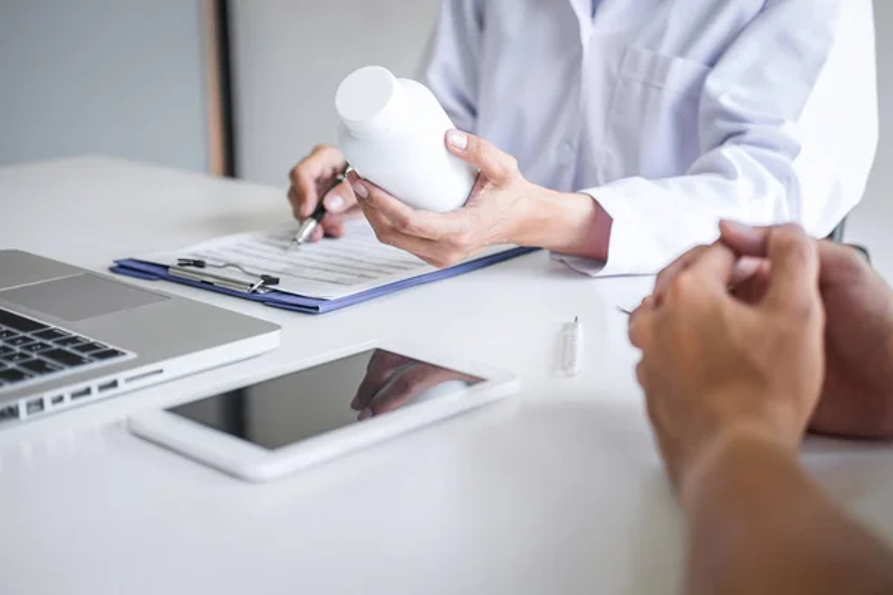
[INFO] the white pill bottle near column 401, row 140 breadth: 6.3 cm
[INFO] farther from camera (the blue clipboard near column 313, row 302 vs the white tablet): the blue clipboard
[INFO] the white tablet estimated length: 20.5 cm
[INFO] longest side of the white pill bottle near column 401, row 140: 10.2 cm
